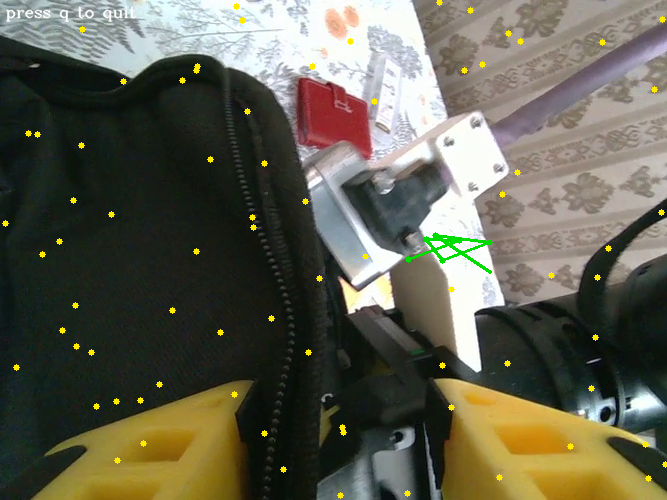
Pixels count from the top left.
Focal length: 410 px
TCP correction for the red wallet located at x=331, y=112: Left: 0.009 m, up: 0.012 m
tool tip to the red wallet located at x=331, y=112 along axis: 0.410 m
